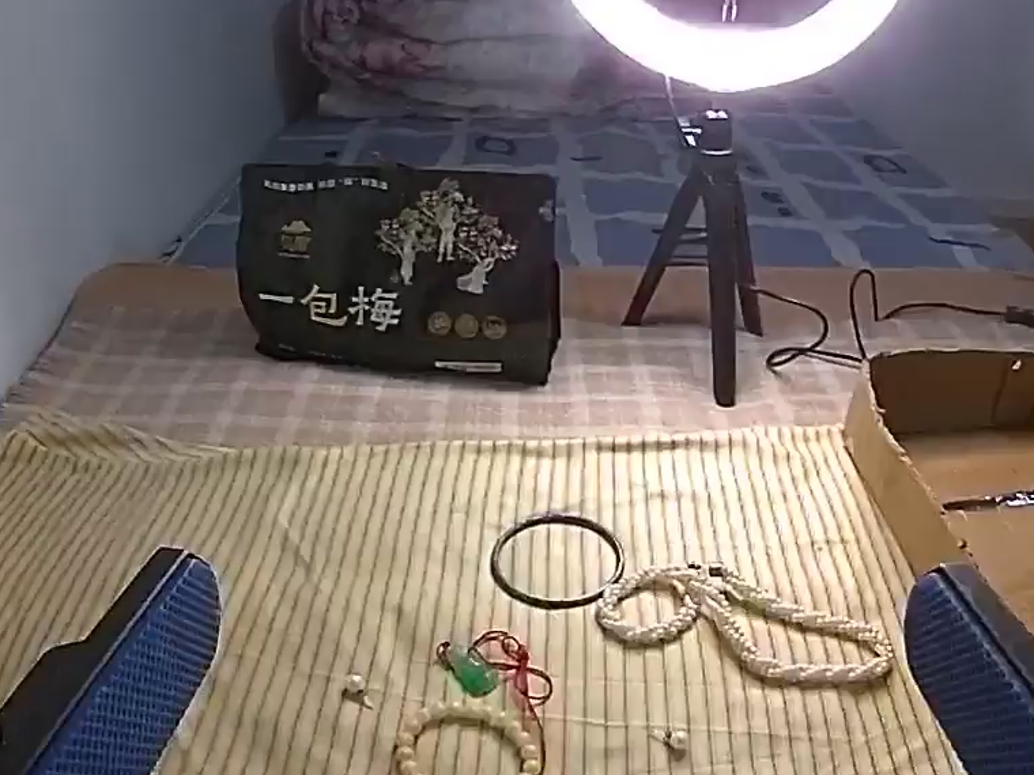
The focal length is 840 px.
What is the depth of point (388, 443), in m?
0.530
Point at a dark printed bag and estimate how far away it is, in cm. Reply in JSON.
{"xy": [378, 268], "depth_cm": 58.4}
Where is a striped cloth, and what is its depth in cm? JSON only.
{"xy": [787, 771], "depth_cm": 32.1}
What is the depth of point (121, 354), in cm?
60.9
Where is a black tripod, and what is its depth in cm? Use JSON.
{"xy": [710, 188], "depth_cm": 57.7}
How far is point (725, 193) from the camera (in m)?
0.578
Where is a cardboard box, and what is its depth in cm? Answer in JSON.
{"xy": [991, 457], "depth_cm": 50.6}
